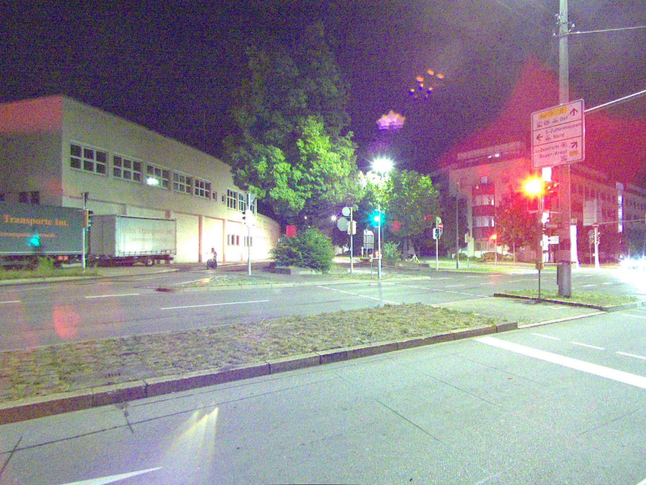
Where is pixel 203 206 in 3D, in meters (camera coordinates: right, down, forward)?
(-13.22, -3.79, 43.63)

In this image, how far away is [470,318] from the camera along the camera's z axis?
25.2 feet

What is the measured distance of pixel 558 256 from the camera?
3730 cm

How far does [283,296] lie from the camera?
11589 mm

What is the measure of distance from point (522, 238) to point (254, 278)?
5398cm

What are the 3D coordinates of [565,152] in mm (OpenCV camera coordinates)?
(7352, -2613, 12178)

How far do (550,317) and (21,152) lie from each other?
33923mm

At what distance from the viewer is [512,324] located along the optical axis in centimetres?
773

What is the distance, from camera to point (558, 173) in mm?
75327

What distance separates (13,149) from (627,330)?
36.0 metres

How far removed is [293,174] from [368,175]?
2631 cm

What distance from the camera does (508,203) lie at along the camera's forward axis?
66.1m

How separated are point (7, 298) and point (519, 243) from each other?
222 ft

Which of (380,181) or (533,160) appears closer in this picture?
(533,160)

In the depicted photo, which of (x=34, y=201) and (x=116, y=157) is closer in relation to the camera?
(x=34, y=201)

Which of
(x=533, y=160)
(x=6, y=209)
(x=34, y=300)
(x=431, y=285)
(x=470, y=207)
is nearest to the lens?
(x=34, y=300)

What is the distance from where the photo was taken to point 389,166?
40.9 meters

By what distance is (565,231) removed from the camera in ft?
132

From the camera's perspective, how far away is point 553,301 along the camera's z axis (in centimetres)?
1128

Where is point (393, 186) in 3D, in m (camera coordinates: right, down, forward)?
(6.82, -5.17, 38.61)

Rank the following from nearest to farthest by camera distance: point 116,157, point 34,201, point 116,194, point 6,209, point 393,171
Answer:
point 6,209
point 34,201
point 116,194
point 116,157
point 393,171

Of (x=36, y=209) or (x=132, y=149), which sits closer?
(x=36, y=209)

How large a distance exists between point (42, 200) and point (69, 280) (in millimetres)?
15476
